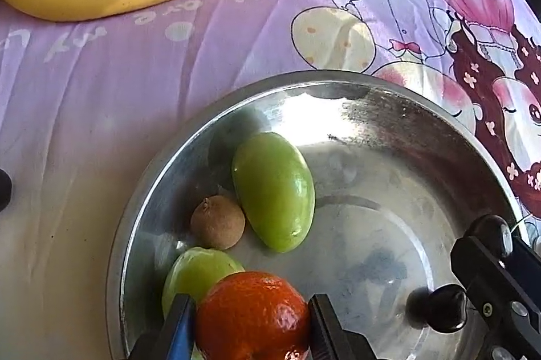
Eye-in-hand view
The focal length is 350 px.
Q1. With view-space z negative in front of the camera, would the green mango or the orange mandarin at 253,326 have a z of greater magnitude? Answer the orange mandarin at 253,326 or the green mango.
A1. the green mango

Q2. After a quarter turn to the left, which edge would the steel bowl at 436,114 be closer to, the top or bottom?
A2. top

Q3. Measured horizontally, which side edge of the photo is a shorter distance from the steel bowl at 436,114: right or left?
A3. right

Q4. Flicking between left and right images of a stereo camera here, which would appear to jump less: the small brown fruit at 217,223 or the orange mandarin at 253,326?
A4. the small brown fruit

